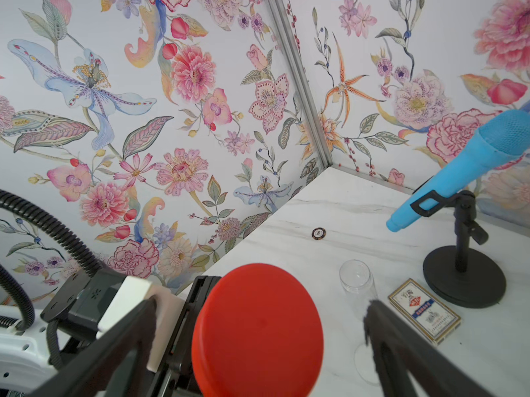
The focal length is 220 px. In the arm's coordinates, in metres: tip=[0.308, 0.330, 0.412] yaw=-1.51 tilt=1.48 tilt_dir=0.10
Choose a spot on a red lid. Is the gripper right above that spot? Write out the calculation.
Red lid: at (257, 336)
Spot straight below the gripper: (282, 343)
Error right in the image ≈ -0.010 m
Error up in the image ≈ 0.003 m
Image right, in the arm's axes = (cos(yaw), sin(yaw)) = (cos(-1.51), sin(-1.51)) = (0.061, -0.998)
Image up, in the arm's axes = (-sin(yaw), cos(yaw)) = (0.998, 0.061)
Move = error right · image right + error up · image up = -0.010 · (0.061, -0.998) + 0.003 · (0.998, 0.061) = (0.002, 0.010) m
Target = tip + move = (0.308, 0.330) + (0.002, 0.010) = (0.310, 0.340) m
Distance to move = √(0.002² + 0.010²) = 0.010 m
Lined up (within 0.02 m)? 0.010 < 0.02, so yes
